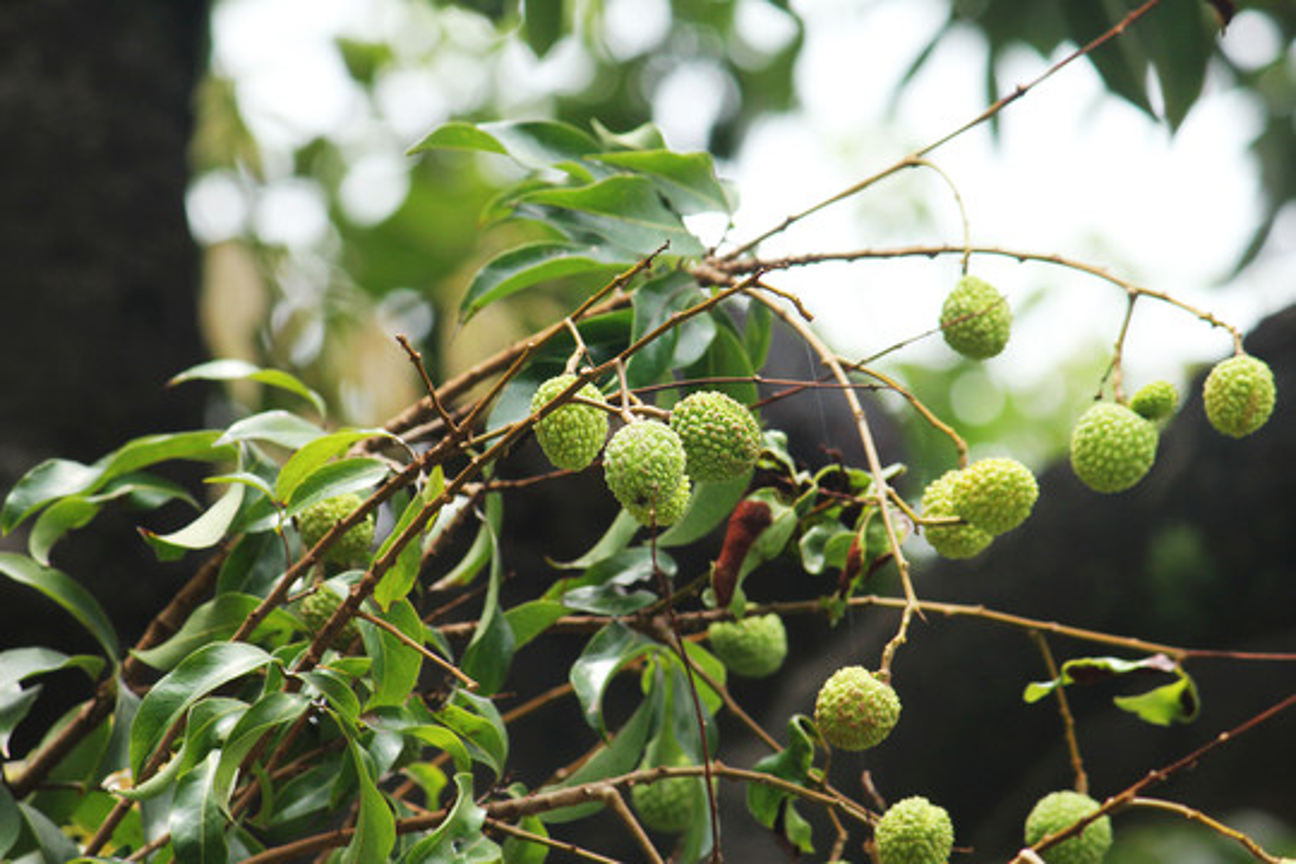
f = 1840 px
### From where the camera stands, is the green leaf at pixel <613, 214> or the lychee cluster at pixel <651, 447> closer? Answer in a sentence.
For the green leaf at pixel <613, 214> versus the lychee cluster at pixel <651, 447>, closer to the camera is the lychee cluster.

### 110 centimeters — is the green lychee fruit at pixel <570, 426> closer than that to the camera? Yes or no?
Yes.

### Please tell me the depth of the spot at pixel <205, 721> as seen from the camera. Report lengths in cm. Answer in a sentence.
From where the picture was taken, the spot at pixel <205, 721> is about 53.3 centimeters away.

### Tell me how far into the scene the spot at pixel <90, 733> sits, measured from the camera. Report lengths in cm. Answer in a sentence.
The spot at pixel <90, 733> lies at roughly 67.8 centimeters from the camera.

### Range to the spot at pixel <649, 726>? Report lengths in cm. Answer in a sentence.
The estimated depth of the spot at pixel <649, 726> from the camera is 67.2 centimeters.

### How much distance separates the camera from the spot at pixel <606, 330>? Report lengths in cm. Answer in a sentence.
The camera sees the spot at pixel <606, 330> at a depth of 64.1 centimeters.

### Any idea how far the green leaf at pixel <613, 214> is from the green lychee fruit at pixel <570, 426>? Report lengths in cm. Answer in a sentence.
Measured in 3D, the distance from the green leaf at pixel <613, 214> to the green lychee fruit at pixel <570, 426> is 13.7 centimeters.

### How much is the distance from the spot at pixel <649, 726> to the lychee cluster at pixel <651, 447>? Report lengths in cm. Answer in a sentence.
Taking depth into account, the spot at pixel <649, 726> and the lychee cluster at pixel <651, 447> are 18.7 centimeters apart.

